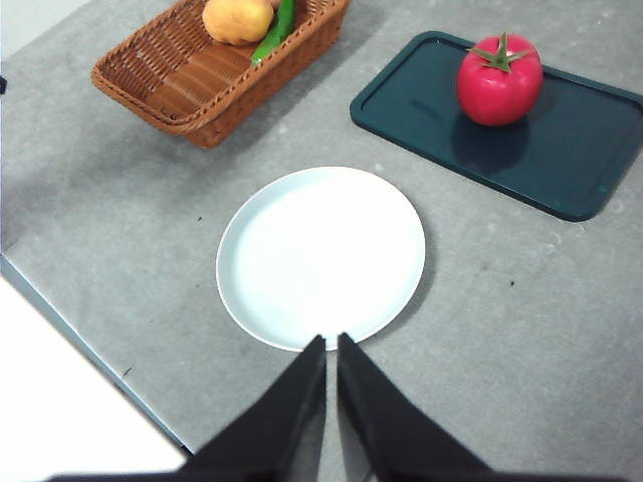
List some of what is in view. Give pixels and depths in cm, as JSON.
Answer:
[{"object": "tomato", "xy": [499, 81], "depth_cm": 39.9}, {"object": "dark tray", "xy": [563, 171], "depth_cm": 40.8}, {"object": "yellow-orange fruit", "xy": [238, 18], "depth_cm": 52.2}, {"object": "wicker basket", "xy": [172, 90], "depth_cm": 57.0}]

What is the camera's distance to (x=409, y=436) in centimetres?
7.4

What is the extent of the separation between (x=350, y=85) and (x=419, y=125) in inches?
4.22

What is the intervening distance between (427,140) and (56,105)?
0.496 meters

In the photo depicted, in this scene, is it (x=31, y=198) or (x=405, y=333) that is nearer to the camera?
(x=405, y=333)

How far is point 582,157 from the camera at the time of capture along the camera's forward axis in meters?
0.412

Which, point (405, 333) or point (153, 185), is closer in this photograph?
point (405, 333)

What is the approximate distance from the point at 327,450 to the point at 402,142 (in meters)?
0.293

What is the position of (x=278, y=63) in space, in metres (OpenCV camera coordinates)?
(-0.056, -0.193, 0.498)

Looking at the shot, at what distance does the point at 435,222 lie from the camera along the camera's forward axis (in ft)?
1.349

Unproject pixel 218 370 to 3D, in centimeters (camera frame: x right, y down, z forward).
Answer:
(-9.2, 10.8, 37.6)

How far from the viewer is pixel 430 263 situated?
39.1cm

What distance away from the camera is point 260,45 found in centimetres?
53.6

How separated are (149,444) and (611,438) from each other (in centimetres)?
33.4

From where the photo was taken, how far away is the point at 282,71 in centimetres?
51.7

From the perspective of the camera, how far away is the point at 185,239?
1.488ft

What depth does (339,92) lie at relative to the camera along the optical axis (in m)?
0.523

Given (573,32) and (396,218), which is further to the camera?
(573,32)
